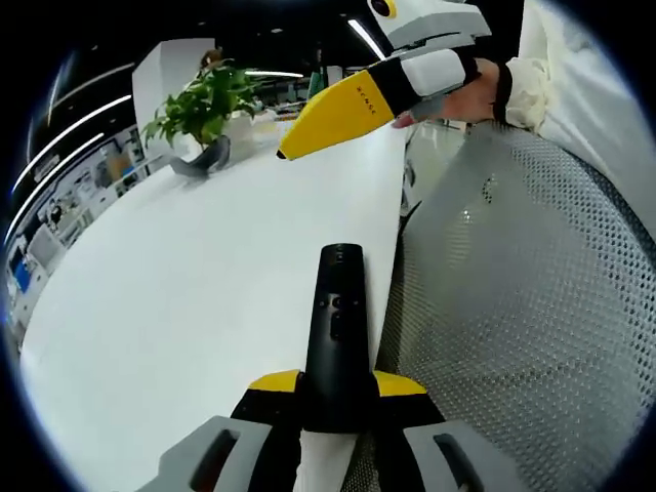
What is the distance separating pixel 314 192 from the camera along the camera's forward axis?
1.022 ft

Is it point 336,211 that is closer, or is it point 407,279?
point 407,279

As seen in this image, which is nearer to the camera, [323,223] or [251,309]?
[251,309]

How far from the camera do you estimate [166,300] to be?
0.169 meters

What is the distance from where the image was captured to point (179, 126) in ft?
1.250

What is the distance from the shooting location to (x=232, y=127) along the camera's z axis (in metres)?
0.459

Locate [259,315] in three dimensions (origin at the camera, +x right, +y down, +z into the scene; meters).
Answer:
(-0.064, 0.042, 0.161)

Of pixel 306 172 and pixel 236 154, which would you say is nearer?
pixel 306 172

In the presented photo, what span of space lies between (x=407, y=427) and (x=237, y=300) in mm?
162

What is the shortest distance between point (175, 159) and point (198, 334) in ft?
1.518

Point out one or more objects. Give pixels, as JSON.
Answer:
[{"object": "cream-white sleeve", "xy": [604, 92]}]

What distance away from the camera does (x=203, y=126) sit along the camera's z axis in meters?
0.416

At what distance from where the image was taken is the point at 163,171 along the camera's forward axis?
64.5 cm

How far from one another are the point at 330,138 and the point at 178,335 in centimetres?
18.9

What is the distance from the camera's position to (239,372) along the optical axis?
0.125m

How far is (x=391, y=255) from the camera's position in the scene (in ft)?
0.662

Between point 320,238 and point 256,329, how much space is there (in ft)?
0.383

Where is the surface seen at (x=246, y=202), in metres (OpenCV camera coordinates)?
(-0.144, -0.092, 0.303)
